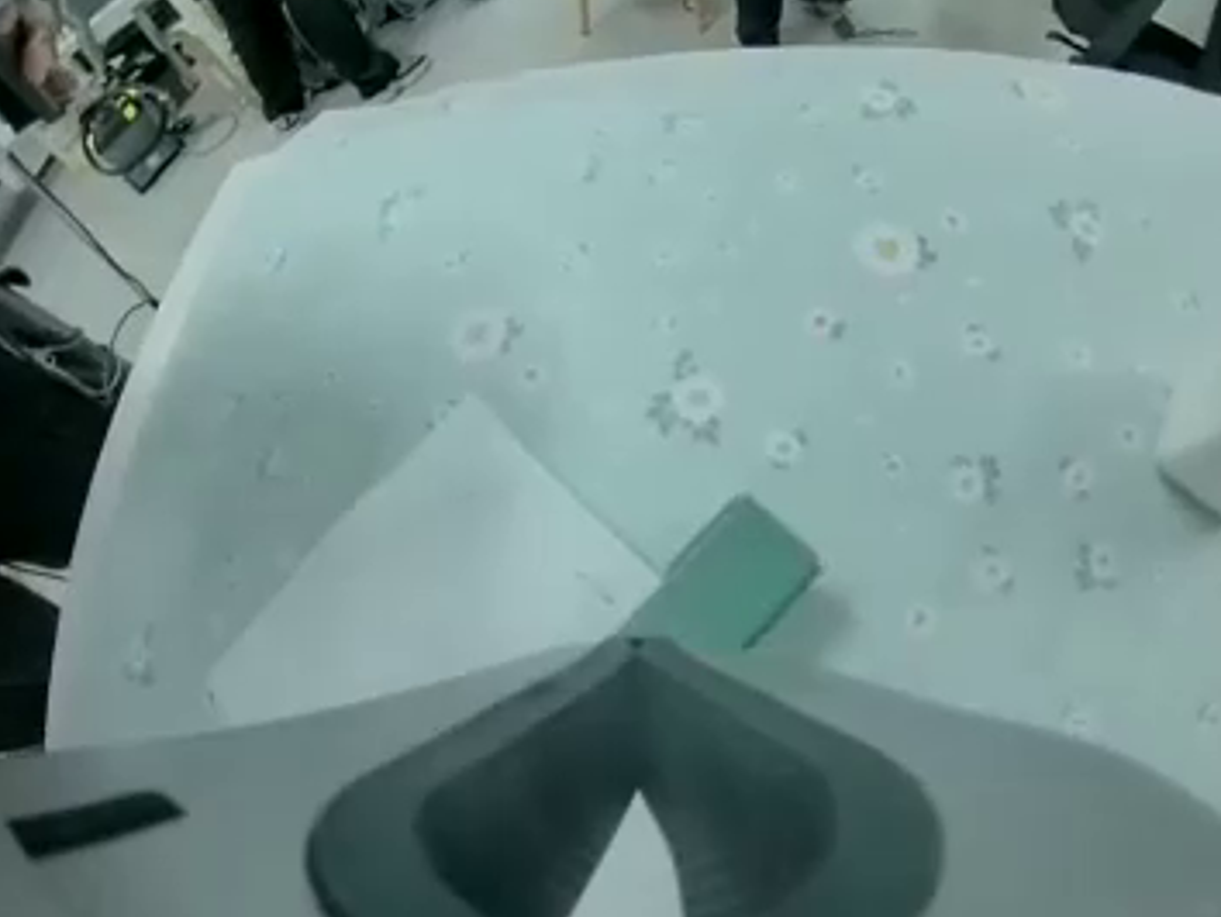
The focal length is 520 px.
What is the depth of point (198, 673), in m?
0.151
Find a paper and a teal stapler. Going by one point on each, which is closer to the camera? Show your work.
Paper: at (408, 542), depth ≈ 15.6 cm
Teal stapler: at (746, 573), depth ≈ 11.0 cm
Depths: 11.0 < 15.6
Closer to the camera: teal stapler
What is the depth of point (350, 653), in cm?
14.5
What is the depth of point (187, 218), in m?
1.530
